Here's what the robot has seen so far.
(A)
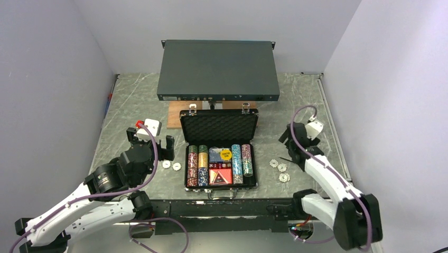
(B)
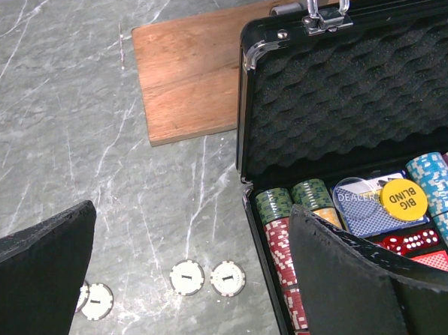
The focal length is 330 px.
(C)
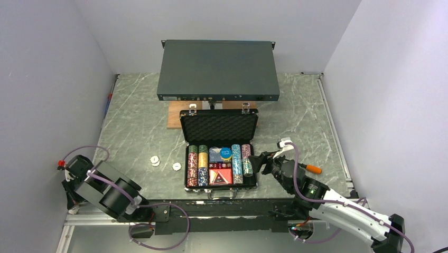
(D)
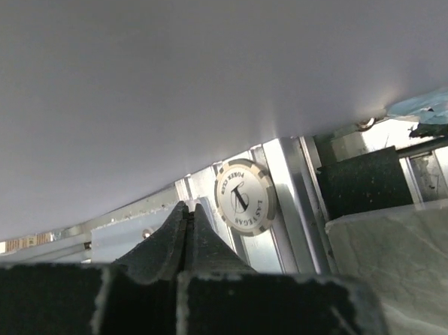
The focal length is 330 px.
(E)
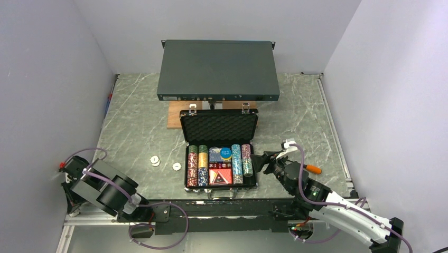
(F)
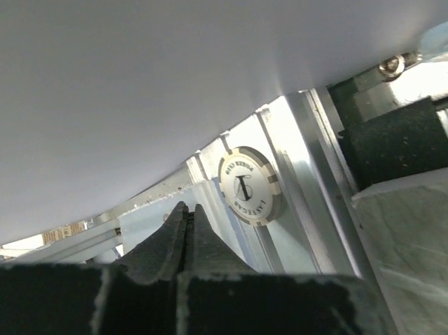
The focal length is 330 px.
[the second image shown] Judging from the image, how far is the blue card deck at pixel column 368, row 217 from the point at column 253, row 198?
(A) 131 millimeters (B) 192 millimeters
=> (A) 131 millimeters
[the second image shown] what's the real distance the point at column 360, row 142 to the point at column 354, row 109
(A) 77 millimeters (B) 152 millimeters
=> (A) 77 millimeters
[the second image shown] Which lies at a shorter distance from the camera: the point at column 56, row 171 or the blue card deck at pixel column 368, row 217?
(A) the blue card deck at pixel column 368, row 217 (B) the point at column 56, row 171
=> (A) the blue card deck at pixel column 368, row 217
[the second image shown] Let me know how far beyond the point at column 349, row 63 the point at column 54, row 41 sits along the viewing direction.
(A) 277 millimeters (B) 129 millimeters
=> (A) 277 millimeters
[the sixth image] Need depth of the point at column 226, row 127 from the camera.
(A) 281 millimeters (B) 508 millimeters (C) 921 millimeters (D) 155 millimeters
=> (D) 155 millimeters
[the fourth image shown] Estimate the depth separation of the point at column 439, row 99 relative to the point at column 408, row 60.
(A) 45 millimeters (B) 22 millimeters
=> (A) 45 millimeters
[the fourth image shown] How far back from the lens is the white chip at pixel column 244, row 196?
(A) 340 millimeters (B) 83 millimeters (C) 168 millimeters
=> (C) 168 millimeters
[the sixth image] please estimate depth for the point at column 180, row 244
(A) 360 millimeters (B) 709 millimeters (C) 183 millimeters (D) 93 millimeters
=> (D) 93 millimeters
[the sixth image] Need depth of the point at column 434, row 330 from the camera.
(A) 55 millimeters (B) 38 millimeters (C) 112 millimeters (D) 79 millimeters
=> (C) 112 millimeters
